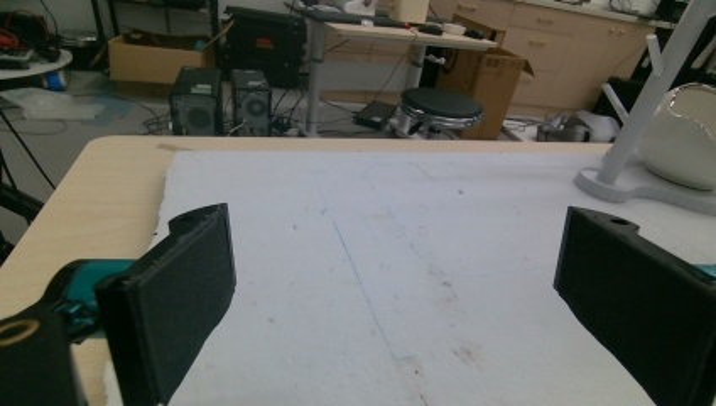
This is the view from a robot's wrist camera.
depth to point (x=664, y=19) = 3.097 m
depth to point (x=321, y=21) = 1.486 m
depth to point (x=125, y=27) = 2.670 m
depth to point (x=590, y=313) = 0.086 m
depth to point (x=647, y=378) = 0.069 m
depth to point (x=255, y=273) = 0.239 m
